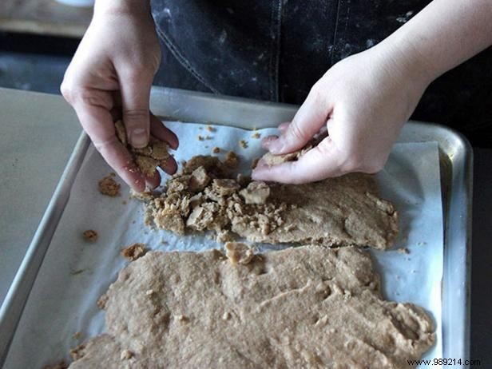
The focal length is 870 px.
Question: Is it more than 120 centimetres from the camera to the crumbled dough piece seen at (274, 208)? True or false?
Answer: false

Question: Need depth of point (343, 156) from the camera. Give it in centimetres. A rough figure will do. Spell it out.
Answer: seventy-five centimetres

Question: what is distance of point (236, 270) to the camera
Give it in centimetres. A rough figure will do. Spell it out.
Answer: seventy-nine centimetres

